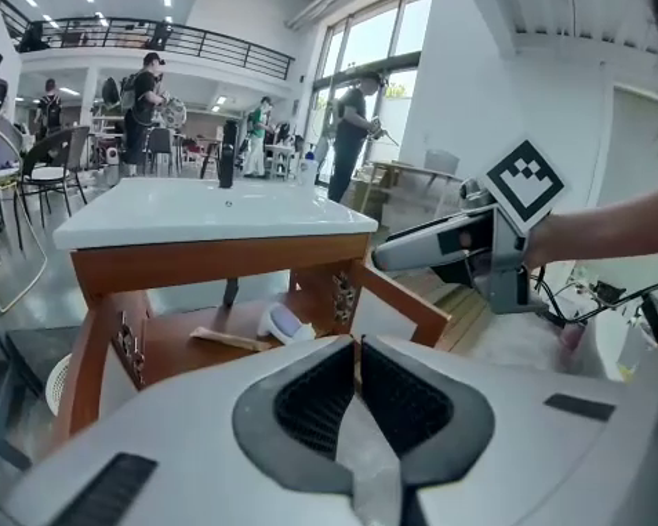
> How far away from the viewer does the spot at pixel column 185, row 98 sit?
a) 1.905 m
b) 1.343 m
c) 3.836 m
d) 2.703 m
c
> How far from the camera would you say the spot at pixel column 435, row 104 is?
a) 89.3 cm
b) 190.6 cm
b
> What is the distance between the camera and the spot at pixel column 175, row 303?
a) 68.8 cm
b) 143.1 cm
a
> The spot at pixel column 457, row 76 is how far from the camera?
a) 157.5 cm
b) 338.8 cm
a
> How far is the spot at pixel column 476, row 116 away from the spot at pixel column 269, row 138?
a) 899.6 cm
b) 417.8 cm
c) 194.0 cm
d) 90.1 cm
b
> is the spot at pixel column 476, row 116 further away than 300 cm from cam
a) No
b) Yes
a
